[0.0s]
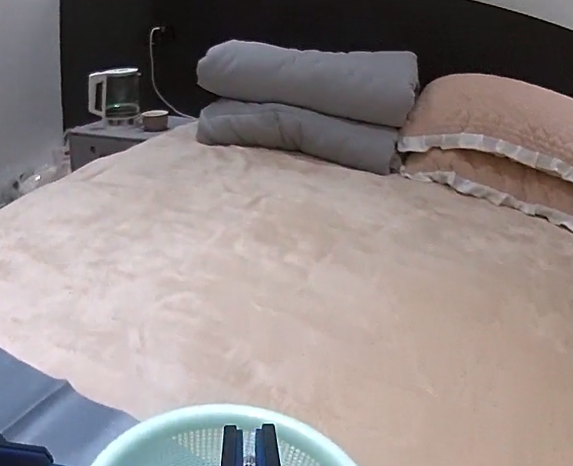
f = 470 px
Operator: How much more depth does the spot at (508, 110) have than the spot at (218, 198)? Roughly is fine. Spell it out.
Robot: Twenty centimetres
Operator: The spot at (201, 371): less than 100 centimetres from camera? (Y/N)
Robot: Y
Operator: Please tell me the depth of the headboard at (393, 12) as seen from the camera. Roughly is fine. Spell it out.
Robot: One hundred forty-seven centimetres
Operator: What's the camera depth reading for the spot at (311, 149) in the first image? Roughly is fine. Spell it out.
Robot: One hundred thirty-one centimetres
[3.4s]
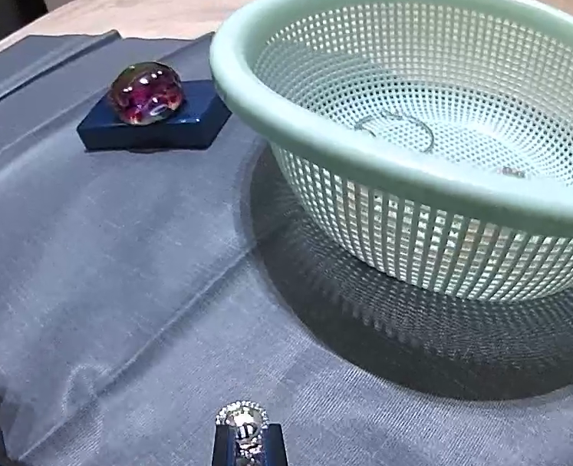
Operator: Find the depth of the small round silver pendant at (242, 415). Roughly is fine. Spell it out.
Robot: Twelve centimetres
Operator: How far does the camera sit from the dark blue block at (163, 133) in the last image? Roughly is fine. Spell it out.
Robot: Twenty-six centimetres
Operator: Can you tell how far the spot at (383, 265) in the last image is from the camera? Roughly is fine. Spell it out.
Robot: Seventeen centimetres
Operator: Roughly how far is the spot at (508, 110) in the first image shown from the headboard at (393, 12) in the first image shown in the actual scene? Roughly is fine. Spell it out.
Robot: Fifty-six centimetres
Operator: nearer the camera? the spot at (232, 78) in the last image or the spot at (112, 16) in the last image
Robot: The spot at (232, 78) in the last image
